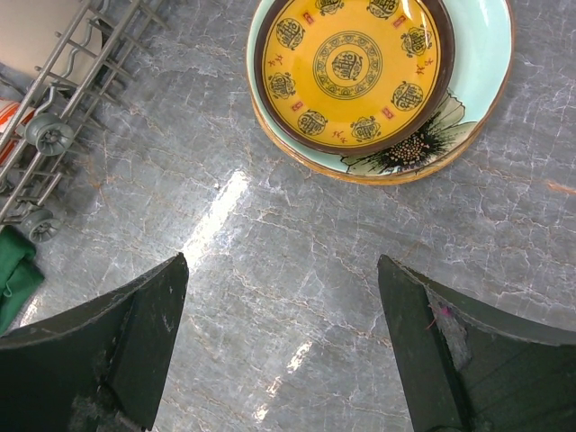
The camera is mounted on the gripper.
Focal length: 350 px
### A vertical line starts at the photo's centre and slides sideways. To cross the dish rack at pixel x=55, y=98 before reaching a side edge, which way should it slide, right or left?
Left

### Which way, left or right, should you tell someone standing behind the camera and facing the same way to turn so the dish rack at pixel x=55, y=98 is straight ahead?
Left

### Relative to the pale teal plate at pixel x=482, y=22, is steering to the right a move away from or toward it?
Toward

